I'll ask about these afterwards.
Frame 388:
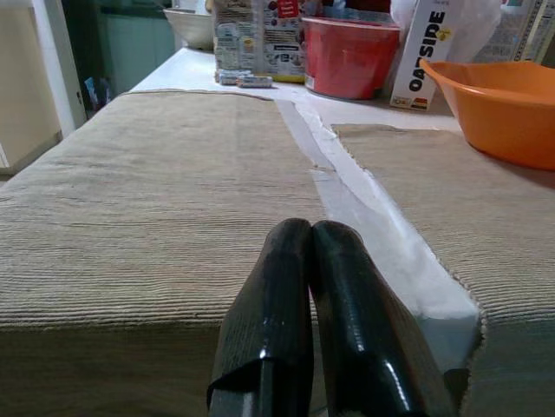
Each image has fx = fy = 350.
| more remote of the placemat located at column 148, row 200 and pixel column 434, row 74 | pixel column 434, row 74 |
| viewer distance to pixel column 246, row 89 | 44.4 cm |
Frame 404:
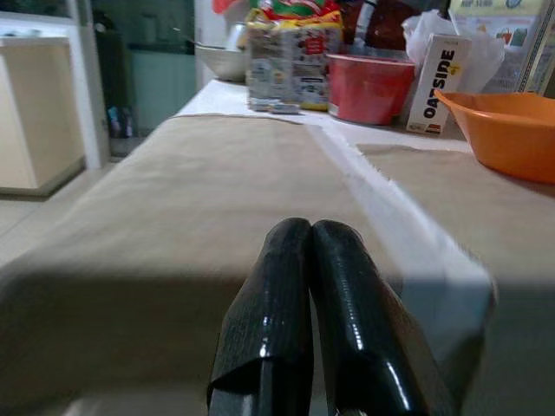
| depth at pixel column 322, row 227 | 9.2 cm |
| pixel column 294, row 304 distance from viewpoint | 6.3 cm |
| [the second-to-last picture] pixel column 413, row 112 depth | 40.5 cm |
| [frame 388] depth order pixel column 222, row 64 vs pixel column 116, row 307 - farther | pixel column 222, row 64 |
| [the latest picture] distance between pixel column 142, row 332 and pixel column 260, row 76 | 46.5 cm |
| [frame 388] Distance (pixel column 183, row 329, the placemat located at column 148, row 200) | 8.7 cm |
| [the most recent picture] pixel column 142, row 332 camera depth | 17.1 cm |
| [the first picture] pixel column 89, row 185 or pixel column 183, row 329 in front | pixel column 183, row 329 |
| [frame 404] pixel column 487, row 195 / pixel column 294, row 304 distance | 27.2 cm |
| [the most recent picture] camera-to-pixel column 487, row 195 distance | 28.0 cm |
